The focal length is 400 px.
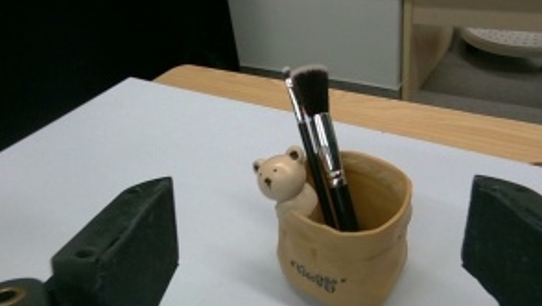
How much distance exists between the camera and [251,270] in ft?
0.938

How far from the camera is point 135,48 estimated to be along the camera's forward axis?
4.393ft

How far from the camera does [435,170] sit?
338 millimetres

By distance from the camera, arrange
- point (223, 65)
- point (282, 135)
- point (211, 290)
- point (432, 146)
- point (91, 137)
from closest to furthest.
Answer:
1. point (211, 290)
2. point (432, 146)
3. point (282, 135)
4. point (91, 137)
5. point (223, 65)

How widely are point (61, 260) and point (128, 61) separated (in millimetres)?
1371

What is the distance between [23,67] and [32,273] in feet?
3.057

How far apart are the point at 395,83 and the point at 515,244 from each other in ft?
5.032

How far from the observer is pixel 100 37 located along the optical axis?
1.232m

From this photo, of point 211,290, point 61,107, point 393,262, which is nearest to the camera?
point 393,262

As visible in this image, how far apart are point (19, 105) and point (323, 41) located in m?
1.035

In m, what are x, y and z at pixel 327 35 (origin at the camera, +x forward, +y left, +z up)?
(1.542, -0.216, 0.444)

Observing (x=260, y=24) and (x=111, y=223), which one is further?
(x=260, y=24)

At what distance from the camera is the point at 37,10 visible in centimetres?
107.5

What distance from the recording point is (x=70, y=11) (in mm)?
1145

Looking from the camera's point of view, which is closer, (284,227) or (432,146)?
(284,227)

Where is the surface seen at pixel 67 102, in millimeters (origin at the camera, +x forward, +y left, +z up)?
(1188, 587, 145)

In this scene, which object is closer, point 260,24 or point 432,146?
point 432,146

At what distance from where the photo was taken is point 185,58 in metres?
1.518

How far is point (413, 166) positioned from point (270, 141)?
14.7cm

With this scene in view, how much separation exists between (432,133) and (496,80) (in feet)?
4.689

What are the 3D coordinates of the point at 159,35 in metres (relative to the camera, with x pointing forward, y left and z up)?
(1.408, 0.379, 0.399)

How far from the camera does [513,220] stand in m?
0.078

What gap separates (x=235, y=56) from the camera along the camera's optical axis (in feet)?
5.439
